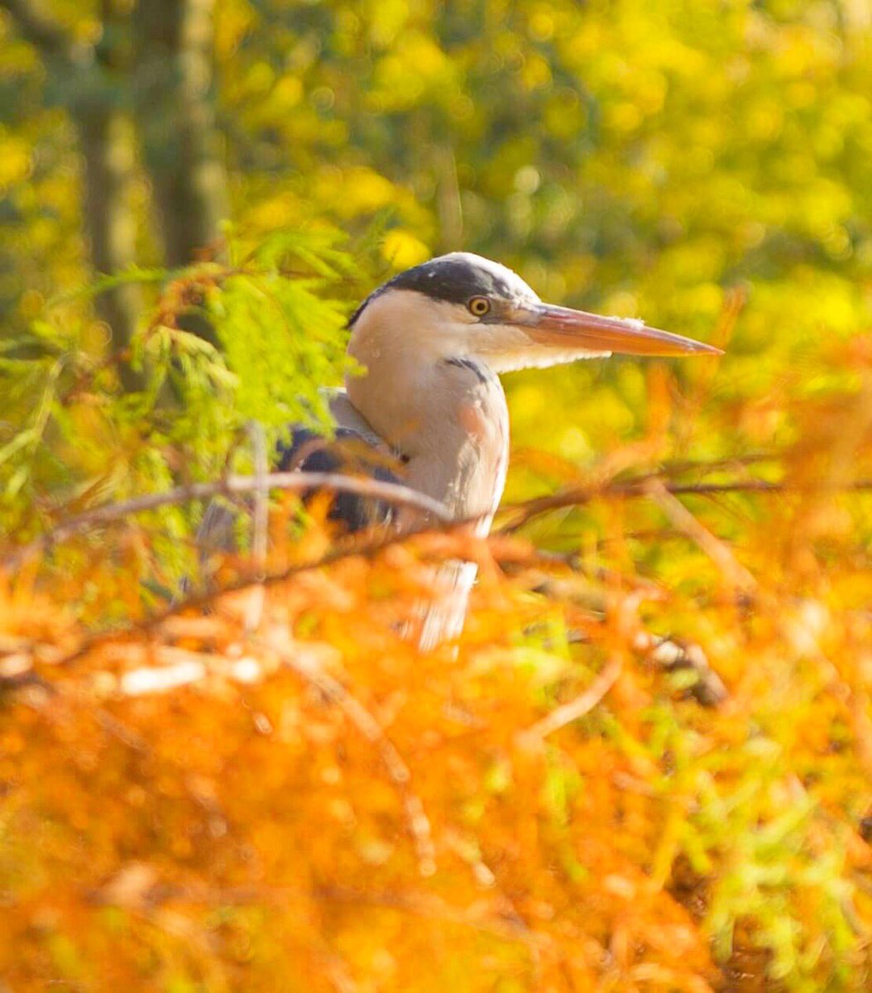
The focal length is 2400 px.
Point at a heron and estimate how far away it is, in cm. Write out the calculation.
Location: (451, 397)
Opposite edges: (350, 528), (531, 290)
Span in pixels = √((531 − 350)² + (528 − 290)²) = 299 px
Physical span ≈ 16.0 cm
Distance = focal length × physical span ÷ span in pixels = 2400 × 16.0 ÷ 299 = 128.4 cm
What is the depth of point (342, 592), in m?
0.711
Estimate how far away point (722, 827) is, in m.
0.730
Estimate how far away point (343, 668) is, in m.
0.709
